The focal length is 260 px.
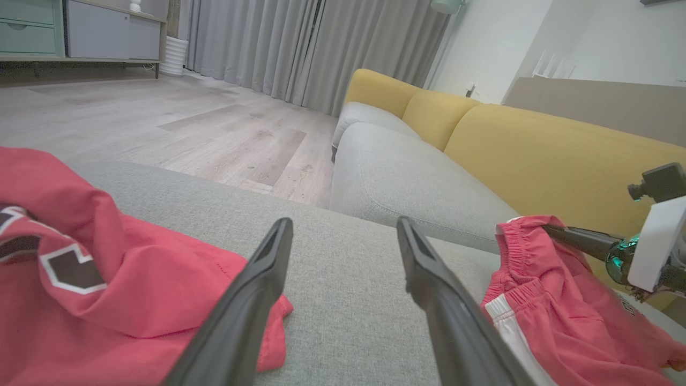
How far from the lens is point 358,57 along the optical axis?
3216 millimetres

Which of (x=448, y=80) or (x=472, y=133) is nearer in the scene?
(x=472, y=133)

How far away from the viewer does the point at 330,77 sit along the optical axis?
3.313 metres

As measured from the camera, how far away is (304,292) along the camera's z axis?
219 millimetres

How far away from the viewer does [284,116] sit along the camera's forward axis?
2.594 metres

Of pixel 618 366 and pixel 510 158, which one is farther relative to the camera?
pixel 510 158

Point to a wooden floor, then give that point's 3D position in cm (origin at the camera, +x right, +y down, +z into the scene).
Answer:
(160,107), at (-118.3, -63.4, 166.4)

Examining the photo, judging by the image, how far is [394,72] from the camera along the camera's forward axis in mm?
3291

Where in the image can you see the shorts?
(557, 317)

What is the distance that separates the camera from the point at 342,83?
334.3cm

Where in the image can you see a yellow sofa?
(536, 150)

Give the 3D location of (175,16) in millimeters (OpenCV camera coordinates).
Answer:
(-1620, -1831, 2440)

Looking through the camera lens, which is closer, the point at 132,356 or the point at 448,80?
the point at 132,356

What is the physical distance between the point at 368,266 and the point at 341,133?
4.867 feet

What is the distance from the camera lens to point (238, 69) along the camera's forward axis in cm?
324.8

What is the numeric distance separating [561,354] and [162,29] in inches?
120.49

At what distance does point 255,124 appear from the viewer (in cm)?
200.0

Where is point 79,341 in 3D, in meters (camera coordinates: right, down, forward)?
(-0.142, 0.074, 0.132)

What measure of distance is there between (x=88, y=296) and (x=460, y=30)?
342.9 cm

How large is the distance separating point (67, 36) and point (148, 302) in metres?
2.190
